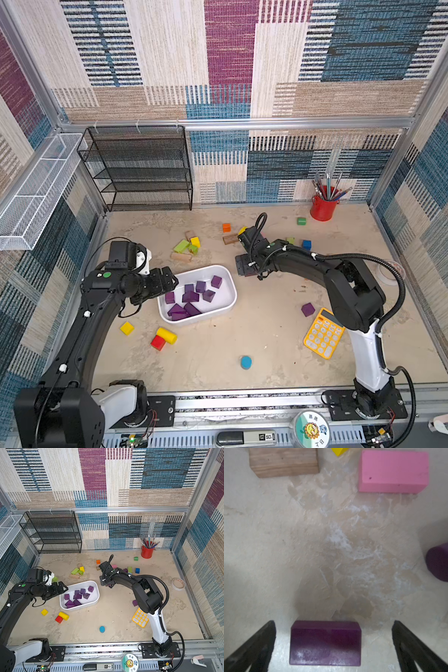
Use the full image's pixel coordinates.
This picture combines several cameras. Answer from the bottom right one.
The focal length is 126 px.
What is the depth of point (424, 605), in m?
0.123
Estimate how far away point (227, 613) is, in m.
0.118
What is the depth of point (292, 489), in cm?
12.4
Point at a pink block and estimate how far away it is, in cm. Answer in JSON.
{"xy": [392, 471], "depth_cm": 11.1}
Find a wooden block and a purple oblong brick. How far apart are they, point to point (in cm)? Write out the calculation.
Wooden block: pixel (283, 462), depth ≈ 11.1 cm
Purple oblong brick: pixel (325, 642), depth ≈ 10.5 cm
Difference across the image ≈ 14.9 cm
Depth difference = 11.1 − 10.5 = 0.6 cm
Straight-line distance = √(difference across the image² + depth difference²) = √(14.9² + 0.6²) = 14.9 cm
